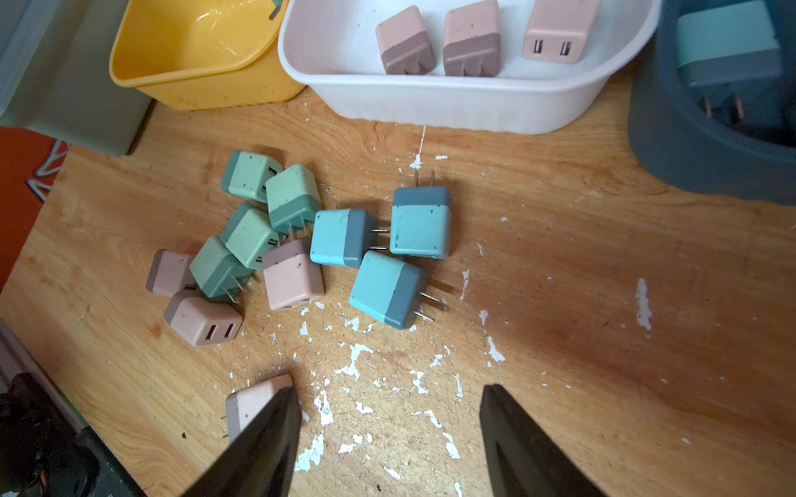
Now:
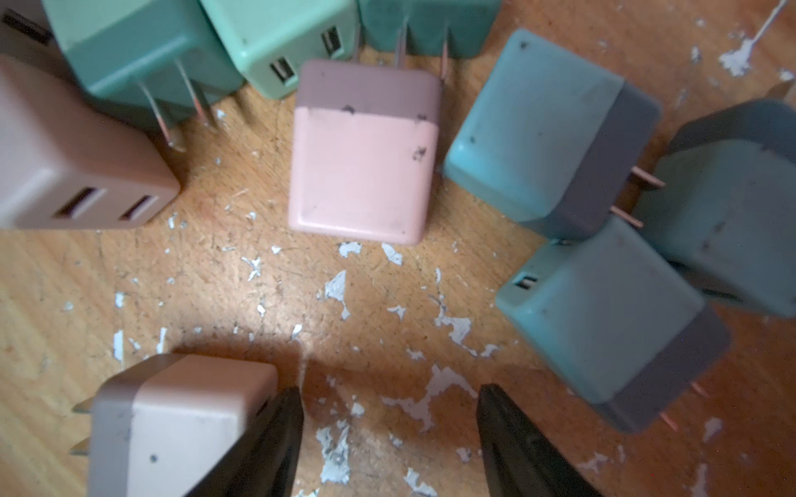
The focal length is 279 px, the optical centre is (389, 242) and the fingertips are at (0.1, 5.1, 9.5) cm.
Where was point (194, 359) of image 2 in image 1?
[258, 383]
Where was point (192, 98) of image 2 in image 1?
[237, 283]
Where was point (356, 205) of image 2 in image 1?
[287, 291]
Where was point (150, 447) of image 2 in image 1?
[244, 412]
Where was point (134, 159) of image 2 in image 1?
[225, 312]
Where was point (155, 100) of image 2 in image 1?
[227, 290]
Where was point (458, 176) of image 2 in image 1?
[322, 263]
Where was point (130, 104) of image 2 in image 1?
[220, 295]
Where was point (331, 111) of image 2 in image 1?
[271, 266]
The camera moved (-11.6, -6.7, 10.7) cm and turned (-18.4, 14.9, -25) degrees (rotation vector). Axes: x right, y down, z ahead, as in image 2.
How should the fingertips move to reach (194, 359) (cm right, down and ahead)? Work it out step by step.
Match in image 1: (258, 383)
Lens distortion: small
Without the rotation = (258, 383) rotated by (18.4, -14.9, 25) degrees = (135, 212)
Shift in y = 212 - 359 = -147 px
Pixels from centre = 212 - 242 = -30 px
Depth = (focal length * move down - pixels from centre * move ahead) / shift = (279 * (-6.7) - (-30) * 10.7) / (-147) = (-1869.3 - (-321)) / (-147) = -1548.3 / (-147) = 10.5 cm
Right of the camera: about -7.3 cm
Down from the camera: about 4.1 cm
Offset = (right, down, depth) - fingertips = (-7.3, 4.1, 10.5) - (0.1, 5.1, 9.5) = (-7.4, -1.0, 1.0) cm
Between the fingers? no
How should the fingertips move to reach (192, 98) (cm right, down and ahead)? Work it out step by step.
Match in image 1: (237, 283)
Lens distortion: small
Without the rotation = (237, 283) rotated by (18.4, -14.9, 25) degrees = (133, 88)
Shift in x = 133 - 192 = -59 px
Pixels from centre = 133 - 389 = -256 px
Depth = (focal length * move right - pixels from centre * move ahead) / shift = (279 * (-11.6) - (-256) * 10.7) / (-59) = (-3236.4 - (-2739.2)) / (-59) = -497.2 / (-59) = 8.4 cm
Right of the camera: about -6.0 cm
Down from the camera: about -4.1 cm
Offset = (right, down, depth) - fingertips = (-6.0, -4.1, 8.4) - (0.1, 5.1, 9.5) = (-6.1, -9.2, -1.1) cm
Between the fingers? no
